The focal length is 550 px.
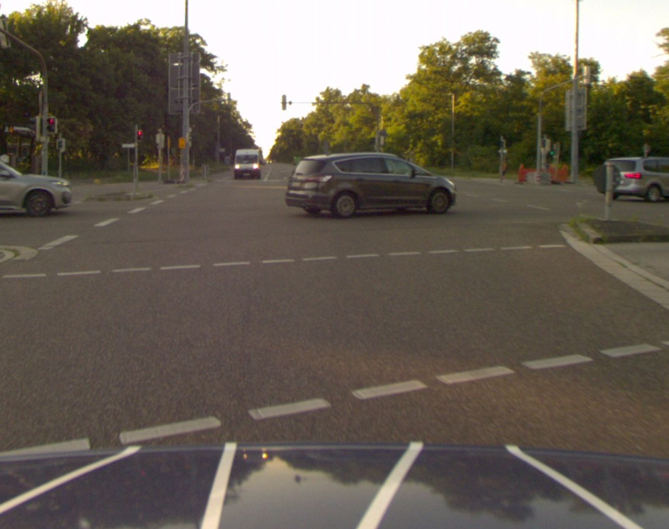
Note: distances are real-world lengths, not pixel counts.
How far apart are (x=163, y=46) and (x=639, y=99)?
186 ft

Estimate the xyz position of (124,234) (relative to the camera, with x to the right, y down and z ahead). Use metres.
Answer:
(-4.56, -0.58, 11.26)

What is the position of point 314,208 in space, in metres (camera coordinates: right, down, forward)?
(-0.59, -1.35, 13.33)

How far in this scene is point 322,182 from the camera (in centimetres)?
1327

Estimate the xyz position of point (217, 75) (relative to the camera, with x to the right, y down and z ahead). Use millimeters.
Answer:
(-15689, -24708, 68339)

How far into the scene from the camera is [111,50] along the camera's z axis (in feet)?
159

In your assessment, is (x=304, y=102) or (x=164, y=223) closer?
(x=164, y=223)

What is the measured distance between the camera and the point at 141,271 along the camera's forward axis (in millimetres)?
7925

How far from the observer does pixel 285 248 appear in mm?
9994

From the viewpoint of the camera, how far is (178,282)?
7.32m

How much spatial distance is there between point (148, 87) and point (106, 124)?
8.36 metres

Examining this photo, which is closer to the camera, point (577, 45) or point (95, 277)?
point (95, 277)

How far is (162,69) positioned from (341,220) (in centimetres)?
4940

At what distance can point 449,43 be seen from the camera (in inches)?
3015

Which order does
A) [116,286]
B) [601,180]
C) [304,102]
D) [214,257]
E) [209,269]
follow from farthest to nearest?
[304,102]
[601,180]
[214,257]
[209,269]
[116,286]

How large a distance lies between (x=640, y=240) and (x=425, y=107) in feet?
231

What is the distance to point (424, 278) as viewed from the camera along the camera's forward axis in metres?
7.85

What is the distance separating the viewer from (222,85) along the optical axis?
227ft

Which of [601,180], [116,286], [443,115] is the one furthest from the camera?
[443,115]

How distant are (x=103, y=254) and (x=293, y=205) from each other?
5059 millimetres

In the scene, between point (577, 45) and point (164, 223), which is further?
point (577, 45)

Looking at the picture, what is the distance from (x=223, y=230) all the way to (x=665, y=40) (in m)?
85.2

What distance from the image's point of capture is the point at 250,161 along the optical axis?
1695 inches
